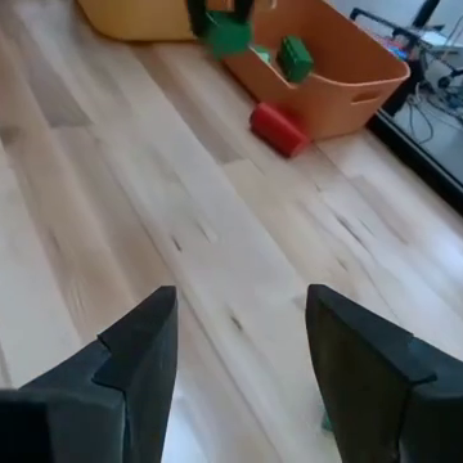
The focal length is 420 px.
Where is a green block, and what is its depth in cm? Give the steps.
Position in the image: (228, 36)
Edge pixels: (205, 35), (251, 35)
Apparent size = 251 - 205 = 46 px
Physical size ≈ 3.4 cm
Distance = focal length · physical size / apparent size = 420 · 3.4 / 46 = 31.0 cm
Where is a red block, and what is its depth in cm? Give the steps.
Position in the image: (274, 127)
Edge pixels: (254, 111), (302, 150)
Apparent size = √((302 - 254)² + (150 - 111)²) = 62 px
Physical size ≈ 6.5 cm
Distance = focal length · physical size / apparent size = 420 · 6.5 / 62 = 44.0 cm
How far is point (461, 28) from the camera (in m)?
3.15
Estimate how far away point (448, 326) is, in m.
0.34
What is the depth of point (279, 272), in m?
0.33
